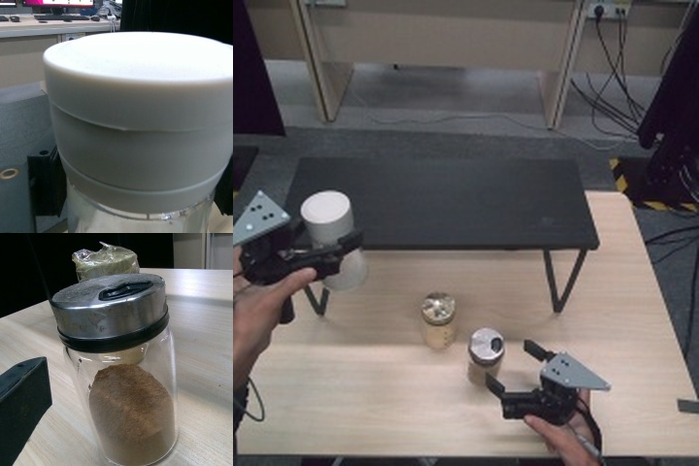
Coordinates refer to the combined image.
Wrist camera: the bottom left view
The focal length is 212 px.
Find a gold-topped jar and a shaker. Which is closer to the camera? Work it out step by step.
Gold-topped jar: at (107, 258), depth ≈ 17.2 cm
Shaker: at (123, 369), depth ≈ 9.5 cm
Depths: 9.5 < 17.2
Answer: shaker
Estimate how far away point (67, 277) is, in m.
1.03
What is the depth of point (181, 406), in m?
0.17
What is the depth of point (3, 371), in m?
0.26
